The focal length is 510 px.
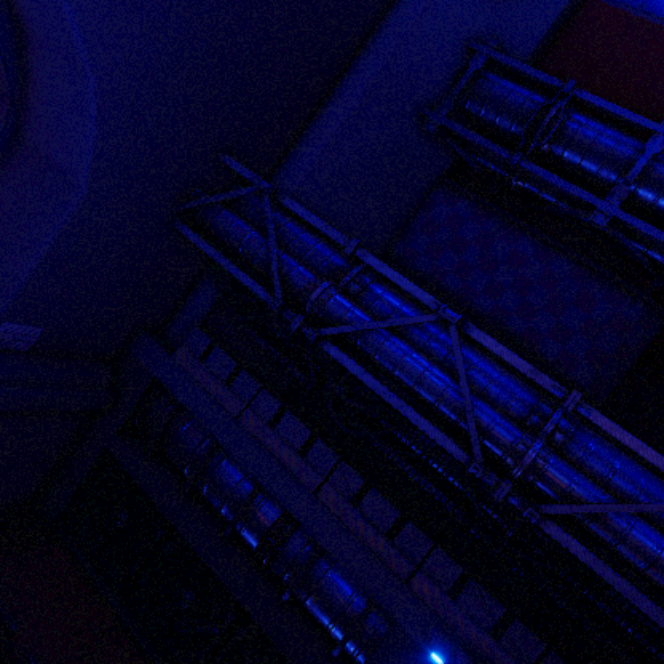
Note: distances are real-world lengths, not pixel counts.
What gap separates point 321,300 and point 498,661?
7.59 meters

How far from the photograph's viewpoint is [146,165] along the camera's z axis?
10.6 metres

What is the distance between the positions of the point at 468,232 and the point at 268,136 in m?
6.09

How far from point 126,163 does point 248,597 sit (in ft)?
31.7

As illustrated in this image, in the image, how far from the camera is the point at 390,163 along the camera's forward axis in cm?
1417

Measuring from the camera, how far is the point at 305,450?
1179 cm

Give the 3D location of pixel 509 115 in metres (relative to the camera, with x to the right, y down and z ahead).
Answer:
(4.77, -5.80, 13.30)

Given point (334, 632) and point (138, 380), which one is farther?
point (138, 380)

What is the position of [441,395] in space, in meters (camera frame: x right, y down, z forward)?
(2.02, 1.14, 9.41)

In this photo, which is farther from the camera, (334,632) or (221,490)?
(221,490)

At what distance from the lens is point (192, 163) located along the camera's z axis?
1152 cm

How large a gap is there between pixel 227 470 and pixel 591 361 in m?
9.54

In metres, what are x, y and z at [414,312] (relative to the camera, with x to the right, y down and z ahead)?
(1.78, -0.46, 10.97)

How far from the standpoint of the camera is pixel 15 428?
11876 mm

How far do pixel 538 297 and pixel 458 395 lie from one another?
5650mm

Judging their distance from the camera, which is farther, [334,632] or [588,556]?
[334,632]

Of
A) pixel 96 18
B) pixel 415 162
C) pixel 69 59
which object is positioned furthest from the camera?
pixel 415 162

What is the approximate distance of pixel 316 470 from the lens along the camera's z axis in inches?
455

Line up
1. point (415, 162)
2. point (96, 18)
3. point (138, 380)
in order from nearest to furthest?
point (96, 18) < point (138, 380) < point (415, 162)

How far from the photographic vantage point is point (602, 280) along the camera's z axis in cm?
1299

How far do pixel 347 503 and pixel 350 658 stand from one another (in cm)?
387

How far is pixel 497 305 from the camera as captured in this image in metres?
13.8

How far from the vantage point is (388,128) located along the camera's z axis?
13.8 metres
